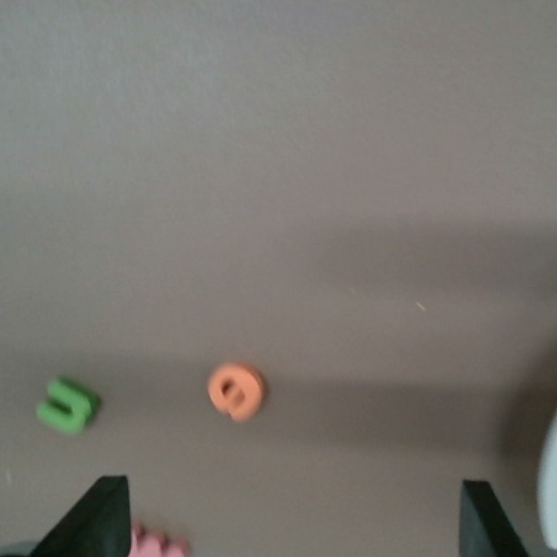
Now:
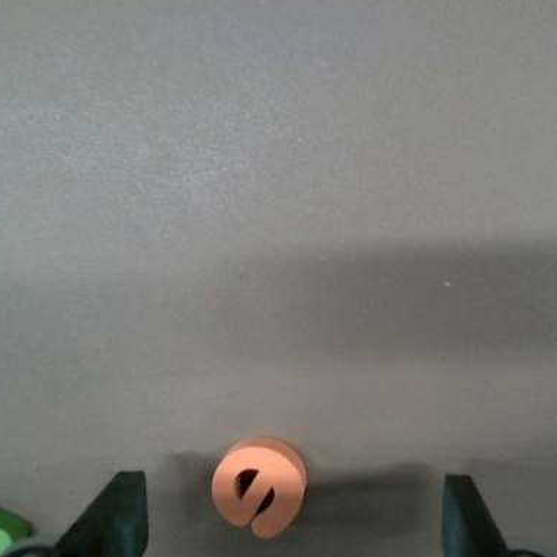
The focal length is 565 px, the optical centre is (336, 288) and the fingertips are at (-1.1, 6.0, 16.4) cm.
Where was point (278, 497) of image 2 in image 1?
[247, 399]
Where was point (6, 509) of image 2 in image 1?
[85, 386]
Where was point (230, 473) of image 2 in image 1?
[218, 380]
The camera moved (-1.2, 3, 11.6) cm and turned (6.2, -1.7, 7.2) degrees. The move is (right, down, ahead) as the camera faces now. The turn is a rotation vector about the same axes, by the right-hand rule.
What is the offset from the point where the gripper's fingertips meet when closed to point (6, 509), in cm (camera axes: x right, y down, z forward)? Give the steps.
Match in image 1: (85, 386)
Lens distortion: small
Without the rotation = (85, 386) rotated by (-6.2, 1.7, -7.2) degrees = (116, 479)
Disparity in x = 116 - 6 = 110 px
Pixels from centre = 116 - 336 = -220 px
Depth = (focal length * move right - pixels from centre * move ahead) / disparity = (565 * (-1.2) - (-220) * 11.6) / 110 = (-678 - (-2552)) / 110 = 1874 / 110 = 17.0 cm
Right of the camera ~ -10.1 cm
Down from the camera ~ 6.7 cm
Offset = (right, down, depth) - fingertips = (-10.1, 6.7, 17.0) - (-1.1, 6.0, 16.4) = (-9.0, 0.7, 0.6) cm
Between the fingers? no
